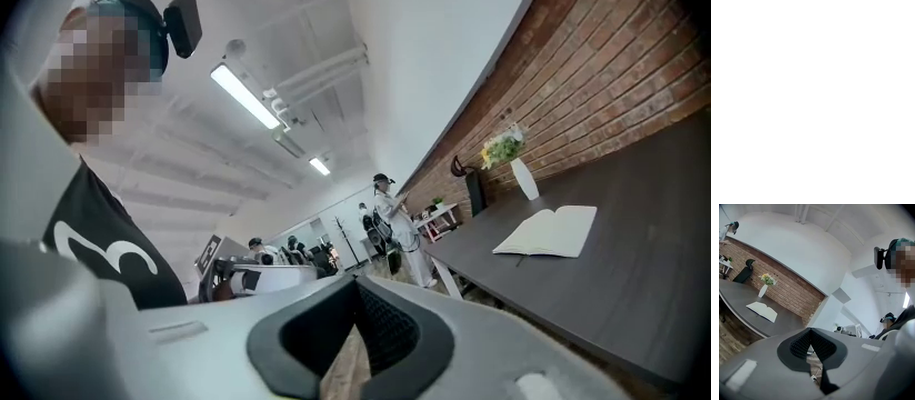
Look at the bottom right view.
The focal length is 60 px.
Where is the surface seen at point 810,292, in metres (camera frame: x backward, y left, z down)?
(-1.157, 0.134, -0.200)

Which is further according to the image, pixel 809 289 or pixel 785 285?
pixel 809 289

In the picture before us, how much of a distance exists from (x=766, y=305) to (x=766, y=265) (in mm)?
897

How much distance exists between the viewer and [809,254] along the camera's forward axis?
93.5cm

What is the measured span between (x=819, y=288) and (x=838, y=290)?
1.119 feet

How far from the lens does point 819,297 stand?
124.0 centimetres

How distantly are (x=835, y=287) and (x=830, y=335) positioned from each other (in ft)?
3.783

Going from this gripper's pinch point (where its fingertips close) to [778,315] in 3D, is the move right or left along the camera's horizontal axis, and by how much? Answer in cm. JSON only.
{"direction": "left", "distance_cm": 45.1}

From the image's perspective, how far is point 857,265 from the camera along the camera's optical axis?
39.16 inches

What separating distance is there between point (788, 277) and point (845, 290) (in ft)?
3.699

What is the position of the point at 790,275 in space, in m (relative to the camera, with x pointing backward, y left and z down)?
(-0.978, 0.497, -0.525)

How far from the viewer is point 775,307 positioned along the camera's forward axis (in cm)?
70.5

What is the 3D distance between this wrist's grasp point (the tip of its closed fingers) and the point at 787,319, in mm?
687

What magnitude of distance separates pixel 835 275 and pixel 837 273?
0.279 feet

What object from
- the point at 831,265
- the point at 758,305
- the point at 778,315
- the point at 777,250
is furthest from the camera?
the point at 831,265

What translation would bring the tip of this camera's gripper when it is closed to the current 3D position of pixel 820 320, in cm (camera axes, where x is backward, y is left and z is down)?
(-97.7, -7.1, 29.9)

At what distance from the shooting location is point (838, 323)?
1.498 meters

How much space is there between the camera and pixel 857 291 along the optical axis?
142.0 centimetres

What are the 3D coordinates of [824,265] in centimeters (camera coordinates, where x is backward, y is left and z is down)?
(-106.7, -17.5, -74.5)

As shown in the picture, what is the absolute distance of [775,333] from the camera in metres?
0.320

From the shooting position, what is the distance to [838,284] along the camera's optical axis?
1051 mm

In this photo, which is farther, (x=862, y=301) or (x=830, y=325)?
(x=862, y=301)

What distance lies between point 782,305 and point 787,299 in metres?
0.144

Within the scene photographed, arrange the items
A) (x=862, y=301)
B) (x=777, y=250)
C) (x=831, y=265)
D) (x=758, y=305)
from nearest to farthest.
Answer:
(x=758, y=305)
(x=777, y=250)
(x=831, y=265)
(x=862, y=301)

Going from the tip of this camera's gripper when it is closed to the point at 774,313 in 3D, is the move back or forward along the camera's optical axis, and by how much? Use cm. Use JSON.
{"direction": "forward", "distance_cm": 42.1}

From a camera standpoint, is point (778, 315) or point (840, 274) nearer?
point (778, 315)

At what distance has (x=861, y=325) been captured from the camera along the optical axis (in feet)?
6.151
